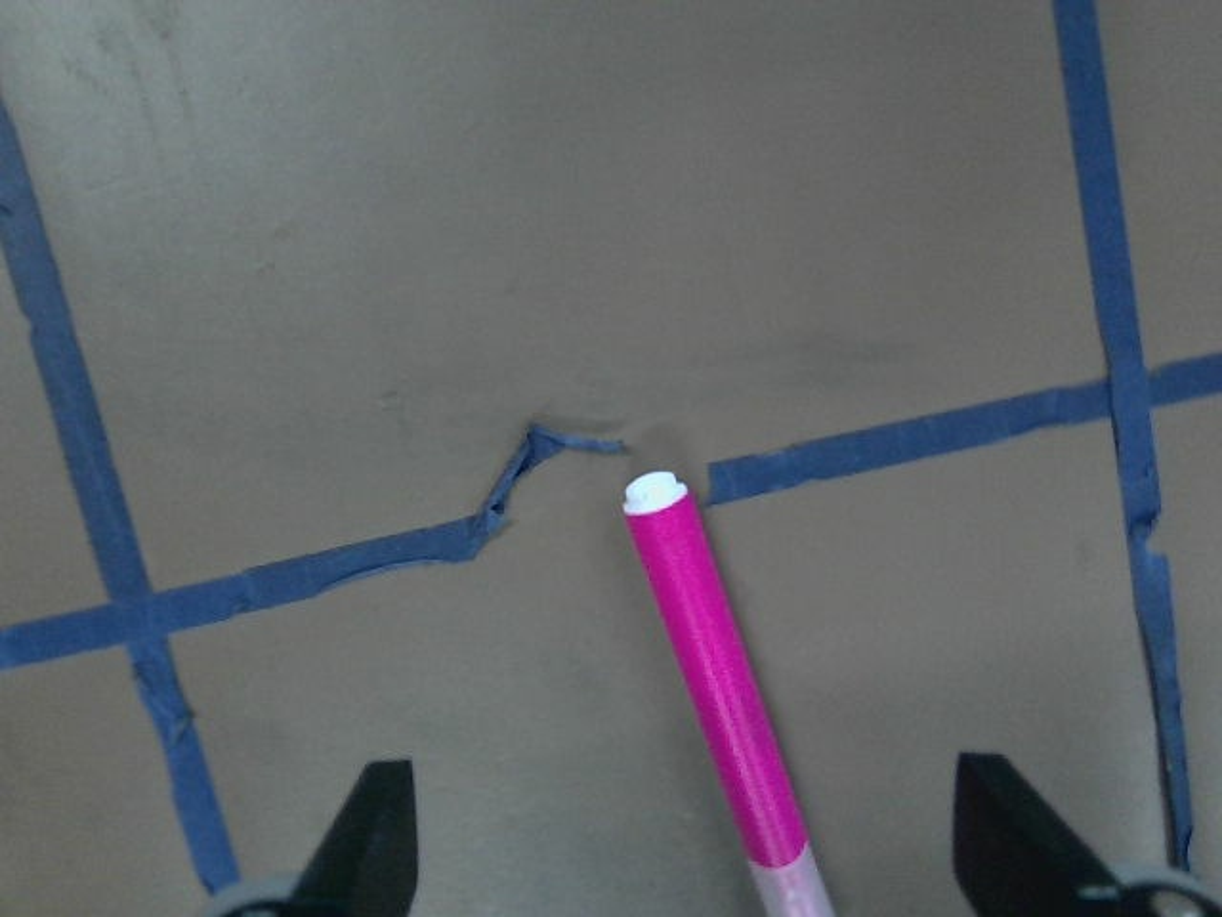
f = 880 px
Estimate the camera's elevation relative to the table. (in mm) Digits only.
204
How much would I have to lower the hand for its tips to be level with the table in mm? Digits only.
56
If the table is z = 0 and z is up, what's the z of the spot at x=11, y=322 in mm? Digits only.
0
